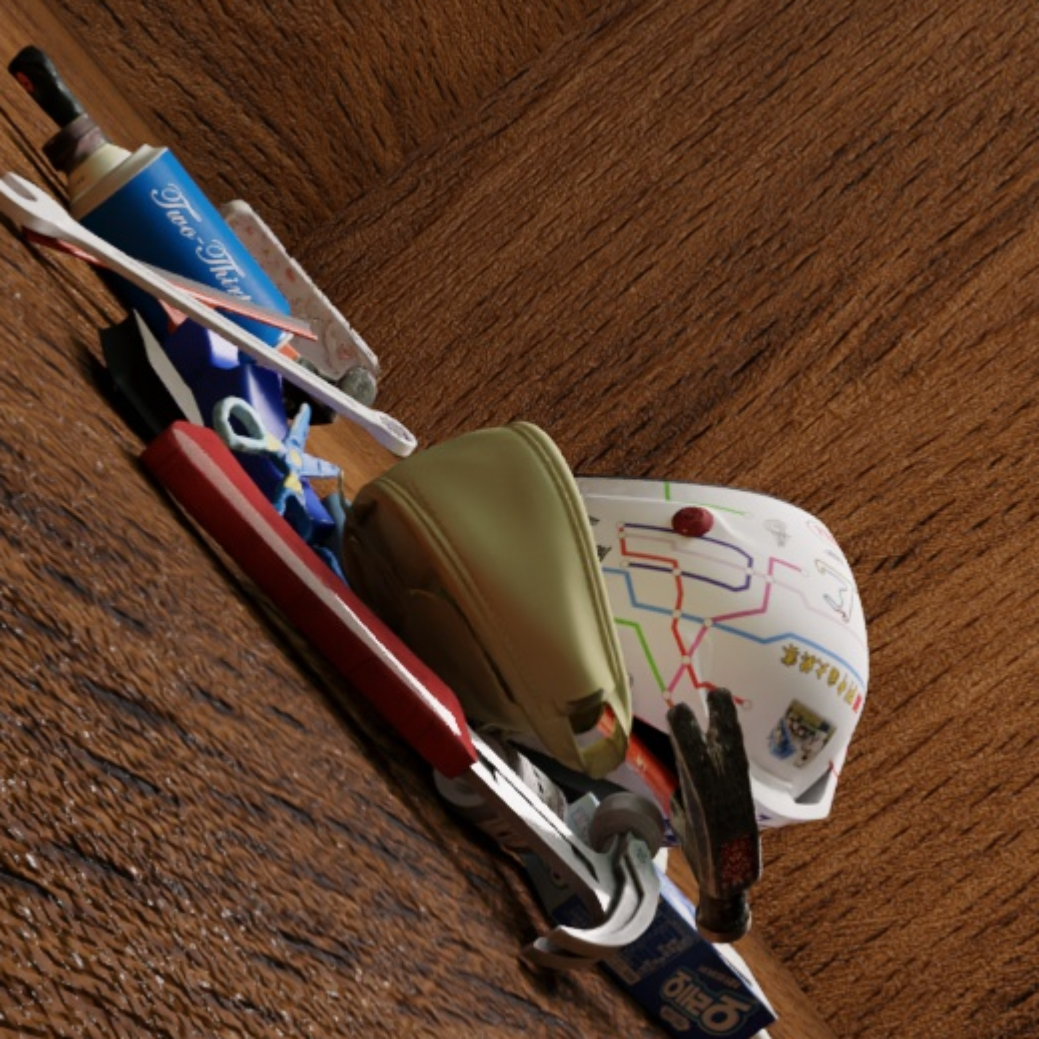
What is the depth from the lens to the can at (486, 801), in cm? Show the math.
Edges: (433, 770), (533, 851)
True size across the line of sight: about 6.6 cm
Size in the image = sqrt((533 - 433)^2 + (851 - 770)^2) = 129 px
Focal length: about 1830 px
Distance from the camera = focal length * true size / size in the image = 1830 * 6.6 / 129 = 93.6 cm
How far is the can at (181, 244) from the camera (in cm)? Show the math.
Edges: (128, 156), (277, 346)
True size across the line of sight: about 15.2 cm
Size in the image = sqrt((277 - 128)^2 + (346 - 156)^2) = 241 px
Distance from the camera = focal length * true size / size in the image = 1830 * 15.2 / 241 = 115.4 cm
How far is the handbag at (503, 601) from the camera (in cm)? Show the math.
Edges: (503, 425), (591, 778)
True size across the line of sight: about 19.2 cm
Size in the image = sqrt((591 - 503)^2 + (778 - 425)^2) = 364 px
Distance from the camera = focal length * true size / size in the image = 1830 * 19.2 / 364 = 96.5 cm
